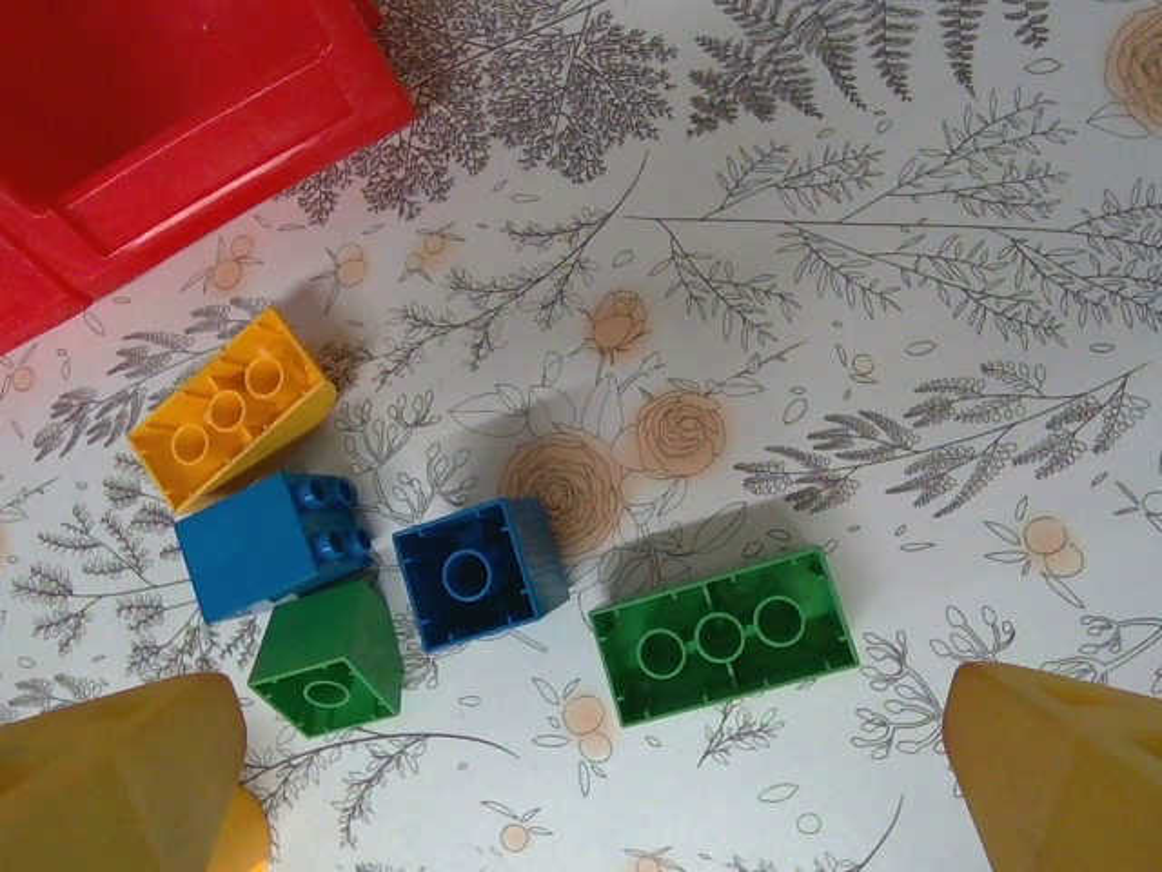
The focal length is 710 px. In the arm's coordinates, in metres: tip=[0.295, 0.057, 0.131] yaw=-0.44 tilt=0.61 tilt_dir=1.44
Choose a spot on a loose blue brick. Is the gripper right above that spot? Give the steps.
Loose blue brick: at (476, 573)
Going straight down, the gripper lands at: (668, 615)
Gap right in the picture ~ -0.048 m
Gap up in the picture ~ 0.013 m
Picture right, in the arm's axes = (cos(yaw), sin(yaw)) = (cos(-0.44), sin(-0.44)) = (0.905, -0.426)
Picture up, in the arm's axes = (-sin(yaw), cos(yaw)) = (0.426, 0.905)
Move = gap right * picture right + gap up * picture up = -0.048 * (0.905, -0.426) + 0.013 * (0.426, 0.905) = (-0.038, 0.032) m
Goal = tip + move = (0.295, 0.057) + (-0.038, 0.032) = (0.257, 0.089) m
Length of the move = sqrt((-0.038)**2 + 0.032**2) = 0.050 m
Lined up (within 0.02 m)? 0.050 >= 0.02, so no
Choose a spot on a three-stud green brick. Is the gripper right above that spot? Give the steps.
Three-stud green brick: at (725, 636)
Going straight down, the gripper lands at: (668, 615)
Gap right in the picture ~ 0.015 m
Gap up in the picture ~ -0.006 m
Picture right, in the arm's axes = (cos(yaw), sin(yaw)) = (cos(-0.44), sin(-0.44)) = (0.905, -0.426)
Picture up, in the arm's axes = (-sin(yaw), cos(yaw)) = (0.426, 0.905)
Move = gap right * picture right + gap up * picture up = 0.015 * (0.905, -0.426) + (-0.006) * (0.426, 0.905) = (0.011, -0.012) m
Goal = tip + move = (0.295, 0.057) + (0.011, -0.012) = (0.306, 0.045) m
Length of the move = sqrt(0.011**2 + (-0.012)**2) = 0.016 m
Lined up (within 0.02 m)? 0.016 < 0.02, so yes
